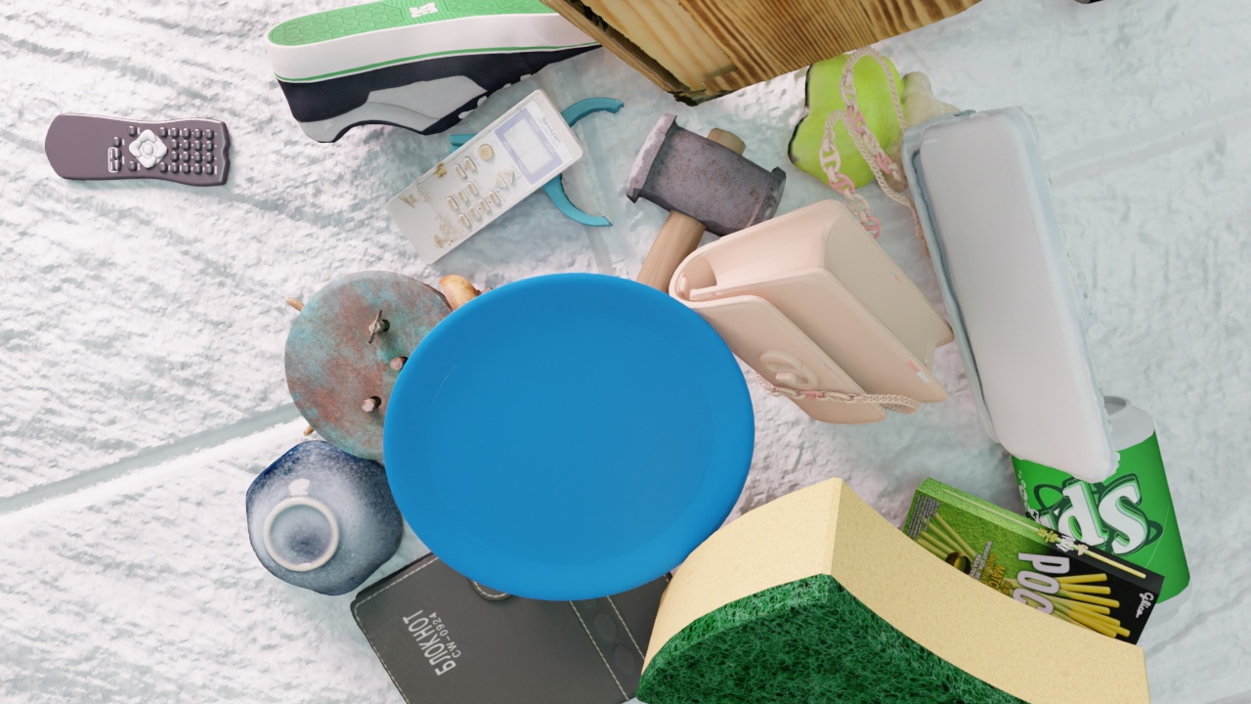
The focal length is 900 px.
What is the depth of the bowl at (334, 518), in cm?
61.1
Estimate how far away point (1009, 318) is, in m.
0.485
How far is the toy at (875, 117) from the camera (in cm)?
59.6
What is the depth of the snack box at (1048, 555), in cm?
58.1
